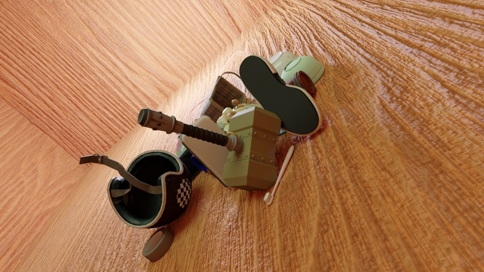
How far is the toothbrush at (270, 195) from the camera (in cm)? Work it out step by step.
Opposite edges: (292, 145), (266, 204)
True size across the line of sight ~ 15.0 cm
Size in the image = sqrt((292 - 266)**2 + (204 - 145)**2) = 64 px
Focal length ~ 350 px
Depth = focal length * true size / size in the image = 350 * 15.0 / 64 = 82.0 cm
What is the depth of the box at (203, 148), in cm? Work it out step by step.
Opposite edges: (179, 137), (228, 186)
True size across the line of sight ~ 18.5 cm
Size in the image = sqrt((228 - 179)**2 + (186 - 137)**2) = 69 px
Depth = focal length * true size / size in the image = 350 * 18.5 / 69 = 93.8 cm
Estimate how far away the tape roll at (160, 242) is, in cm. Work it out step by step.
Opposite edges: (169, 230), (147, 259)
True size across the line of sight ~ 10.1 cm
Size in the image = sqrt((169 - 147)**2 + (259 - 230)**2) = 36 px
Depth = focal length * true size / size in the image = 350 * 10.1 / 36 = 98.2 cm
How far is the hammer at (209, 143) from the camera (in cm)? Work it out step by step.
Opposite edges: (137, 121), (280, 121)
True size across the line of sight ~ 32.0 cm
Size in the image = 280 - 137 = 143 px
Depth = focal length * true size / size in the image = 350 * 32.0 / 143 = 78.3 cm
